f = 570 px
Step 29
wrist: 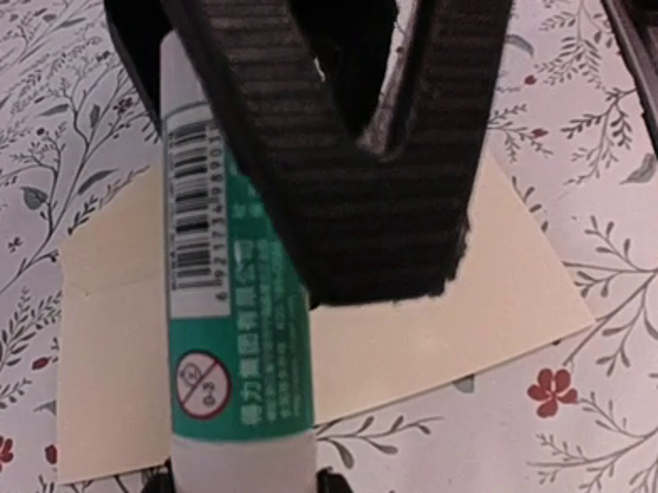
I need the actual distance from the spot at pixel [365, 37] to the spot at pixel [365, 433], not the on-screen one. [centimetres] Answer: 13.6
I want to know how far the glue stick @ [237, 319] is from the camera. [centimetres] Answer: 7.9
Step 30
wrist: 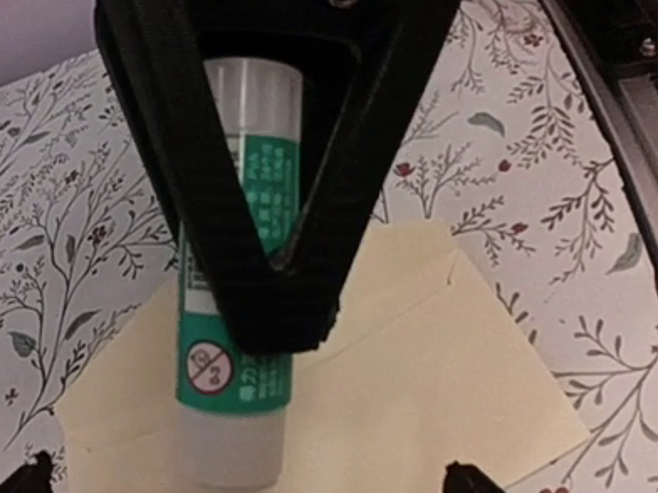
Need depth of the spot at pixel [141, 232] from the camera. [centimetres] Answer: 35.3
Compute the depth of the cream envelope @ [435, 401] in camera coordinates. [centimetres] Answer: 22.8
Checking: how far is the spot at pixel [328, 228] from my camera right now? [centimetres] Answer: 10.0
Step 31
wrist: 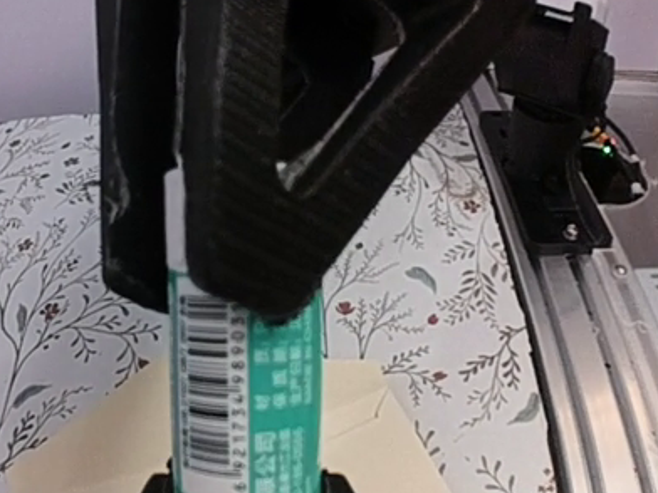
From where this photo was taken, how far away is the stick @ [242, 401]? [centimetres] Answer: 7.3
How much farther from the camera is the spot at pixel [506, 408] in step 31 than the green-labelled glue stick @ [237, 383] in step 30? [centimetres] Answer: 20.6
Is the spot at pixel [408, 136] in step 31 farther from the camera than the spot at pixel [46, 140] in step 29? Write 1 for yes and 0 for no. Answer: 0
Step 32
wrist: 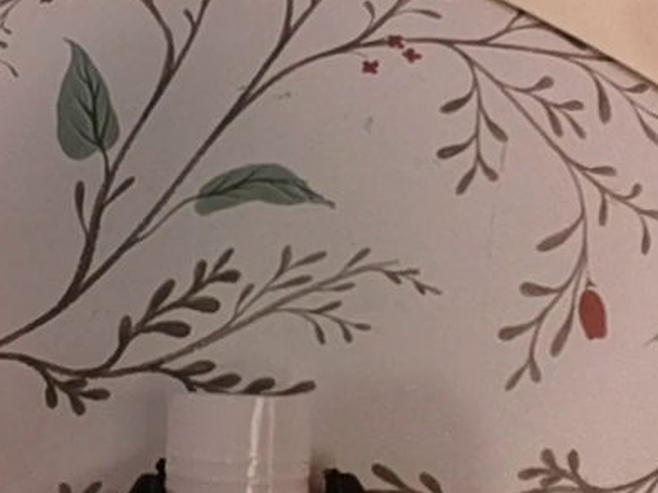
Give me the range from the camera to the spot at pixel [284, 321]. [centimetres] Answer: 10.8
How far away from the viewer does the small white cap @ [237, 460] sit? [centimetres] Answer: 8.1
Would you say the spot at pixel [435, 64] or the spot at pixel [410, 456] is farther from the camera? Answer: spot at pixel [435, 64]
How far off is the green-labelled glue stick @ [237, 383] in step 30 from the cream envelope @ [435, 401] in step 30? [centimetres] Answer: 14.7
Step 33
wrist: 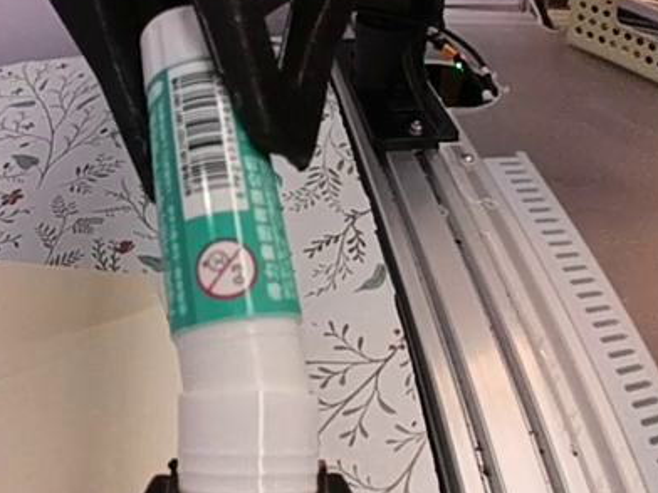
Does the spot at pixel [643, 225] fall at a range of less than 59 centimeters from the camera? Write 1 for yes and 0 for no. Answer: 1
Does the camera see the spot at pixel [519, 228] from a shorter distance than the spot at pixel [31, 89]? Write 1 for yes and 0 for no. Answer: 1
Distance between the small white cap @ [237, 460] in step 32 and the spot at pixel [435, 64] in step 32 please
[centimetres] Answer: 9.3
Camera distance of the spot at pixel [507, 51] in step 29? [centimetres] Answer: 31.7
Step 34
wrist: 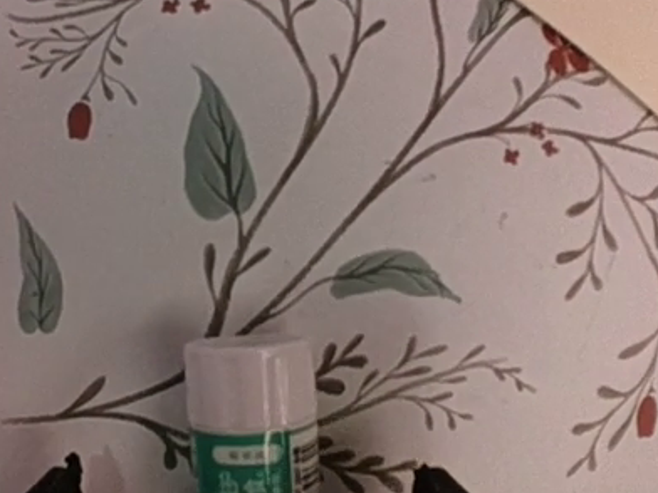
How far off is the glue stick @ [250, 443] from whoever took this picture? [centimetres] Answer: 8.9
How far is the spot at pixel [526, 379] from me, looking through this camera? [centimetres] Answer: 12.0
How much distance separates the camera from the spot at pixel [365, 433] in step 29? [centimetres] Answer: 19.8
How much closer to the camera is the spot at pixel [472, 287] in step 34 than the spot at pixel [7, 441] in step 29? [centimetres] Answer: 9.8
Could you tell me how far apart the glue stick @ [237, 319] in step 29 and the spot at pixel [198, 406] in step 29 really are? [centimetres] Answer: 1.4
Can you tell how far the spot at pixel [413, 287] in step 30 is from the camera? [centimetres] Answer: 26.5
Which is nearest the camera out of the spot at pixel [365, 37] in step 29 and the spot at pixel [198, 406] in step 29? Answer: spot at pixel [198, 406] in step 29
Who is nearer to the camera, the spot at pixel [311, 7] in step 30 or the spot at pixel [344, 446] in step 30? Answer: spot at pixel [311, 7] in step 30
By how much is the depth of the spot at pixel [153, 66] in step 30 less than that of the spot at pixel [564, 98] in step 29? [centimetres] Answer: 19.9
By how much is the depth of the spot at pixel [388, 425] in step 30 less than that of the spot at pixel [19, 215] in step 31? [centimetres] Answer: 23.0
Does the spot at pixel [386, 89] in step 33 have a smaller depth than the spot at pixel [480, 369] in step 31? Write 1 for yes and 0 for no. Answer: 0
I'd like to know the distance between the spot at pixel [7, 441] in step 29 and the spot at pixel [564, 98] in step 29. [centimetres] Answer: 32.2
